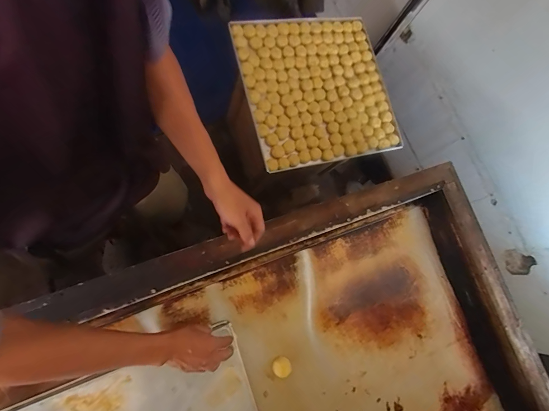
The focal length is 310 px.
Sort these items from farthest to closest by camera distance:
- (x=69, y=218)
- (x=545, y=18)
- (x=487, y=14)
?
(x=487, y=14) > (x=545, y=18) > (x=69, y=218)

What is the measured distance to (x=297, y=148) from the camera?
0.990 meters

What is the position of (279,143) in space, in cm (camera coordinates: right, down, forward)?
(1.7, -19.7, 98.4)

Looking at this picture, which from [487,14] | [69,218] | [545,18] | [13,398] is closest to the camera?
[69,218]

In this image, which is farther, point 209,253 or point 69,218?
point 209,253

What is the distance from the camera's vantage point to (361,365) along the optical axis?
2.423ft

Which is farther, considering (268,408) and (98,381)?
(268,408)

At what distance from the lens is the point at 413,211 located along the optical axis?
0.858 metres

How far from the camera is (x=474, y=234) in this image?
2.607 feet

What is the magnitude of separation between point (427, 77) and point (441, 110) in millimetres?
152

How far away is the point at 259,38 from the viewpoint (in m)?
1.018

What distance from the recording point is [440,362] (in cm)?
78.8

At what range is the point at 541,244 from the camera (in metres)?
1.018

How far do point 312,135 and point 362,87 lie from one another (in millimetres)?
271

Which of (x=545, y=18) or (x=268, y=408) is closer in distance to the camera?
(x=268, y=408)

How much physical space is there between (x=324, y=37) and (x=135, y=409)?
1176 mm

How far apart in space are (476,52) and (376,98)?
1.170 ft

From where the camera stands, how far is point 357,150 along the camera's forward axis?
3.383 feet

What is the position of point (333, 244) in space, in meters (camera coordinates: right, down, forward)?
(0.150, 0.100, 0.791)

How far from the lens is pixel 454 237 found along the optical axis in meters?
0.819

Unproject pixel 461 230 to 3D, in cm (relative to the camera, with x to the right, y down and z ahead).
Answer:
(48.4, 6.6, 80.6)

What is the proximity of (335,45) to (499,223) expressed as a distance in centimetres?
86.5

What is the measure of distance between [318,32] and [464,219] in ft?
2.521
